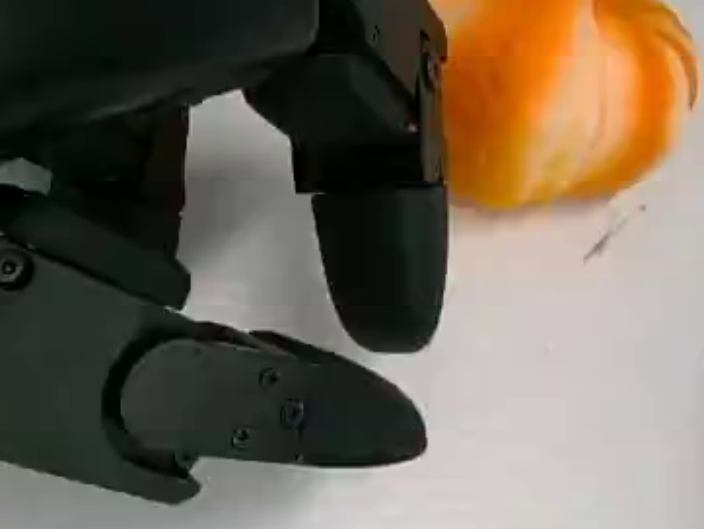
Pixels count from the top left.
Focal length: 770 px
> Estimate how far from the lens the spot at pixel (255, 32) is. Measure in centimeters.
7.7
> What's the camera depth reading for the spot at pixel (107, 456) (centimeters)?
8.8
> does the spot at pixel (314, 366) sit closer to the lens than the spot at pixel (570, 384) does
yes
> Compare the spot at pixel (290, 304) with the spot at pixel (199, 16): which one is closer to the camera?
spot at pixel (199, 16)
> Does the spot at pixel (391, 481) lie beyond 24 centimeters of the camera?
no
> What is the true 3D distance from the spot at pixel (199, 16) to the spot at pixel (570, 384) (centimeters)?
15.5
